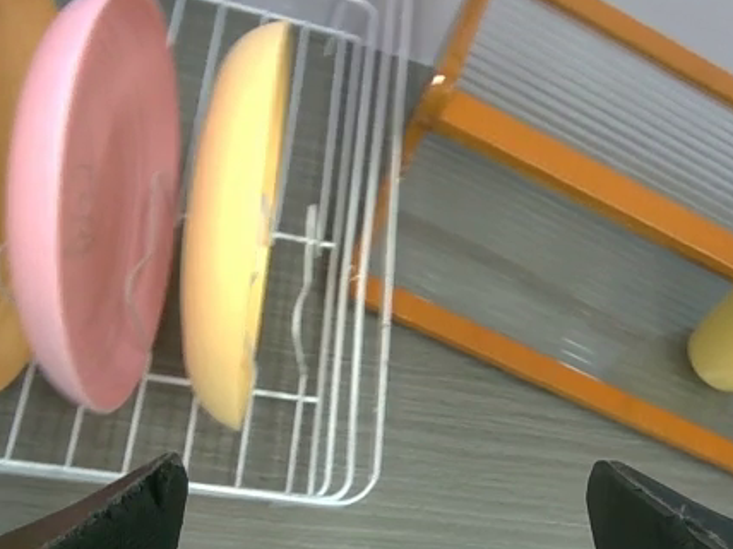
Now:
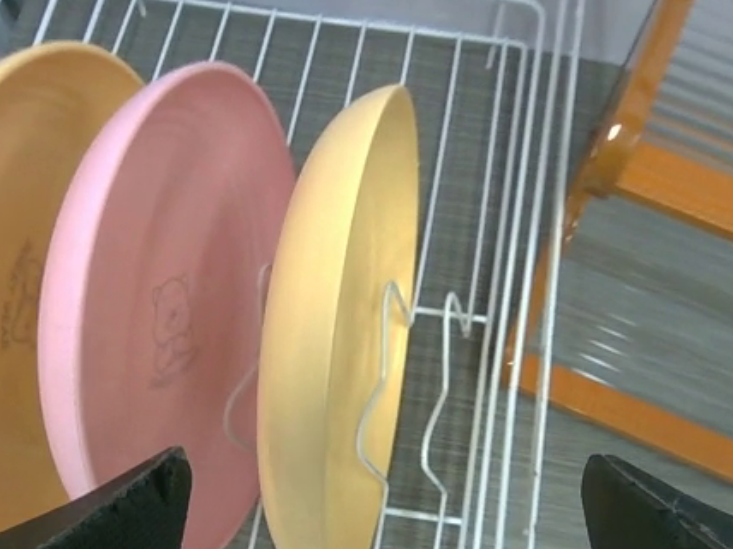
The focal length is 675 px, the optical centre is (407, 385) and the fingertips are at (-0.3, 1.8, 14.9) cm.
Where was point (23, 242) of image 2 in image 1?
out of view
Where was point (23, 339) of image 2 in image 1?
out of view
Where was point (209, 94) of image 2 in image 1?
[123, 16]
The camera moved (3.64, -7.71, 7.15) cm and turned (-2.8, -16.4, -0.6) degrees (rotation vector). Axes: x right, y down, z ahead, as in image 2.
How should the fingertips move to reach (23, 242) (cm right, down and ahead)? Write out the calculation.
Same point in image 1: out of view, so can't triangulate
Estimated depth: about 25.5 cm
Right of the camera: about -14.7 cm
Down from the camera: about -5.5 cm
Offset = (right, down, depth) - fingertips = (-14.7, -5.5, 25.5) - (-0.3, 1.8, 14.9) = (-14.4, -7.3, 10.6) cm
Between the fingers? no
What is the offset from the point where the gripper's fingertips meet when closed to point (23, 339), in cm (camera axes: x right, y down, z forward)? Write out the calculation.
Same point in image 1: out of view, so can't triangulate
Estimated depth: about 26.3 cm
Right of the camera: about -15.2 cm
Down from the camera: about -1.8 cm
Offset = (right, down, depth) - fingertips = (-15.2, -1.8, 26.3) - (-0.3, 1.8, 14.9) = (-14.9, -3.6, 11.4) cm
Between the fingers? no
